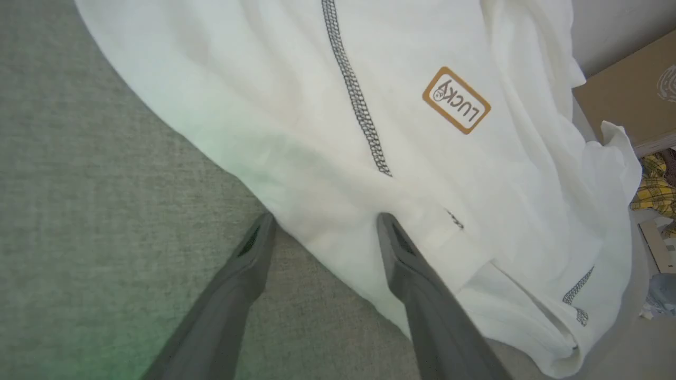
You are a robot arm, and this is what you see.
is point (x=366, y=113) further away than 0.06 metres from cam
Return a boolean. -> true
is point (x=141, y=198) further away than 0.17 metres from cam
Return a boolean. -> false
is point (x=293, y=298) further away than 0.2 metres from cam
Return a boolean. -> false
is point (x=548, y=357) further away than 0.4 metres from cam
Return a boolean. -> false
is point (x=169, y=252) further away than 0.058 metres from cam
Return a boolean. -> true
